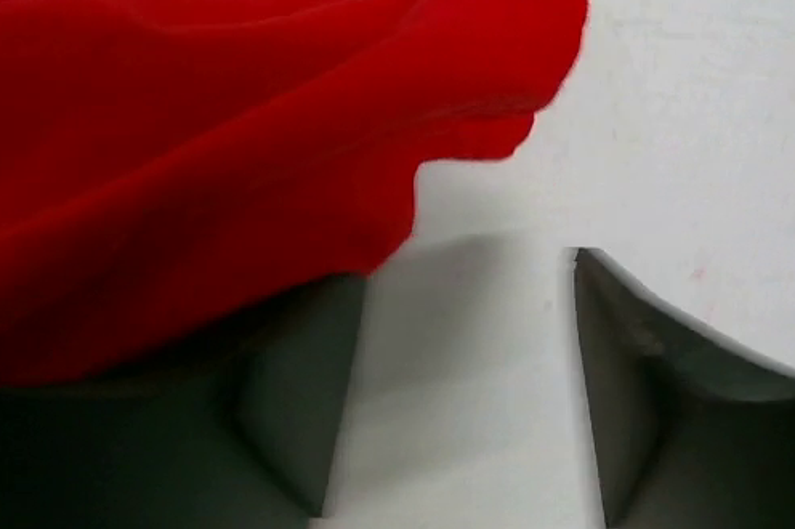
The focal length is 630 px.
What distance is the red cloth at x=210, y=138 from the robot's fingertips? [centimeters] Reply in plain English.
Approximately 6.6 cm.
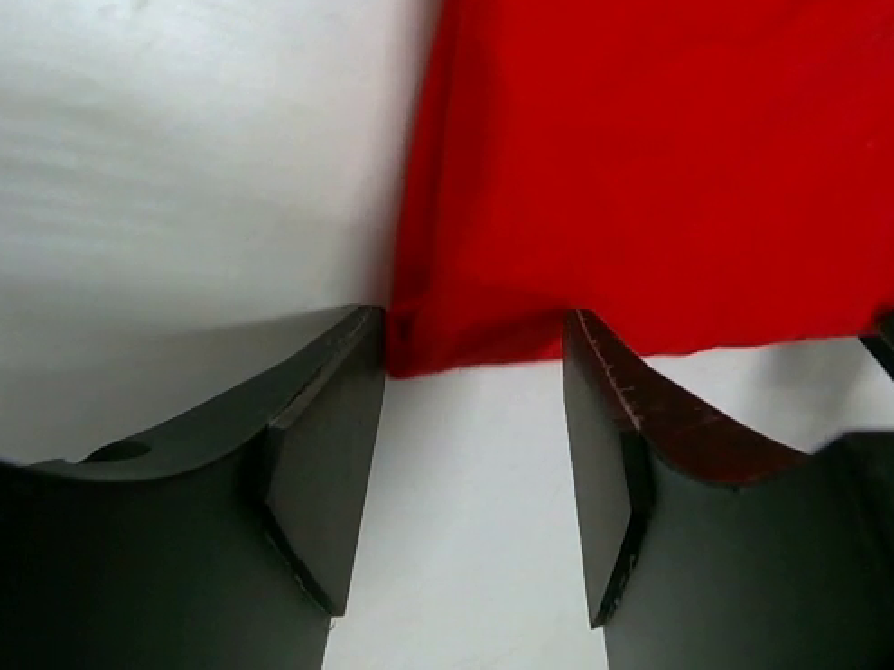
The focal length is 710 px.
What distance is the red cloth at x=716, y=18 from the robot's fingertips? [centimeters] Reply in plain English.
Approximately 10.1 cm.
